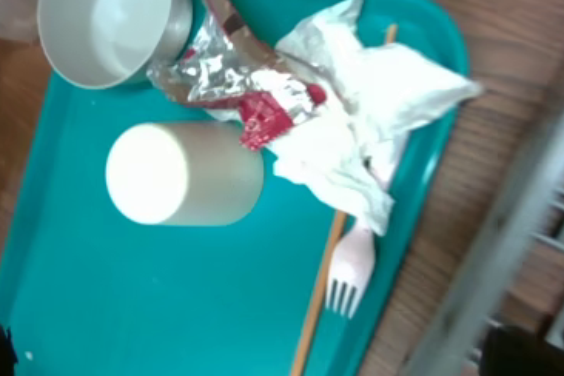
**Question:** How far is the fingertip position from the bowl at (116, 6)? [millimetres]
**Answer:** 352

